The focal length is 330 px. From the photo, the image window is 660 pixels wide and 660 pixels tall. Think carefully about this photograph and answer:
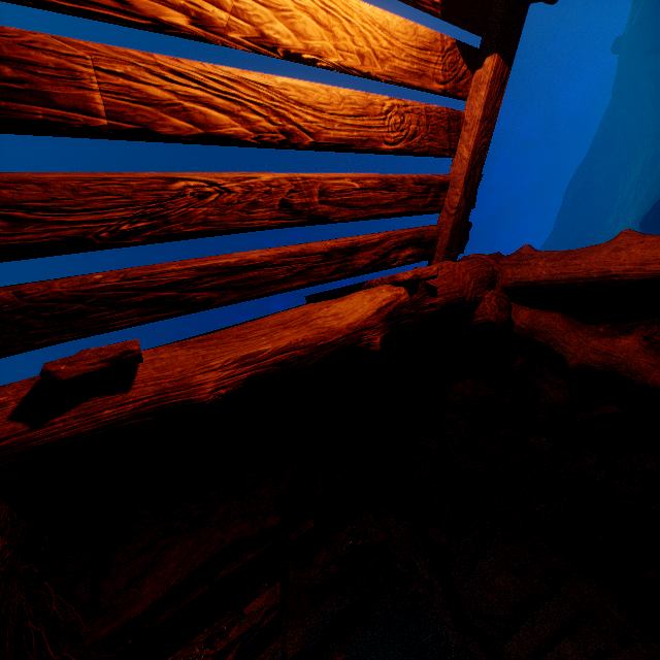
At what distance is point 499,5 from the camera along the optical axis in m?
2.32

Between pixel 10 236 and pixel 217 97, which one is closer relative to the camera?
pixel 10 236

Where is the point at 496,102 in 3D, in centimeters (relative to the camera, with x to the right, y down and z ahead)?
(134, -183, 266)

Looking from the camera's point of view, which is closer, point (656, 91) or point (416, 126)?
point (416, 126)

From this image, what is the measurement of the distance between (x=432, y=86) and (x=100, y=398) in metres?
2.84

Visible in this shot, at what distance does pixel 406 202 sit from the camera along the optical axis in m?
2.73

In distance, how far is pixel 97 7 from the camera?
125 centimetres

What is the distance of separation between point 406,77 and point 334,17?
66 centimetres

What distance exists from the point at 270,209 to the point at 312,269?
21.3 inches

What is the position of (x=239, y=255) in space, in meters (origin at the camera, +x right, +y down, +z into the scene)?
(-0.56, -0.46, 2.04)

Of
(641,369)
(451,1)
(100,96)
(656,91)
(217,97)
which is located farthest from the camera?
(656,91)

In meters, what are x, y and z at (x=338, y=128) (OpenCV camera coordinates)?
(0.05, -1.26, 2.06)

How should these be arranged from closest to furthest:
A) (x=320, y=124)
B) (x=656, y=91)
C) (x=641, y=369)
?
(x=320, y=124)
(x=641, y=369)
(x=656, y=91)

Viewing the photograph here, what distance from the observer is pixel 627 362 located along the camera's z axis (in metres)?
2.62

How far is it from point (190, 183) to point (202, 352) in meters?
0.87

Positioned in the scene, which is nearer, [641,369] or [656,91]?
[641,369]

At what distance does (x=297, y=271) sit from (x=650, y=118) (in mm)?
93166

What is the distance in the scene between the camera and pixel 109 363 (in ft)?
4.51

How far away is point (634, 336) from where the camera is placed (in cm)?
264

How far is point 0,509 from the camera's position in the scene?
47.9 inches

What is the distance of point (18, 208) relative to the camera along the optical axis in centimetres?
134

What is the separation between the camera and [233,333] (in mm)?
1864

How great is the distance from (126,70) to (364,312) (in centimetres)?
170
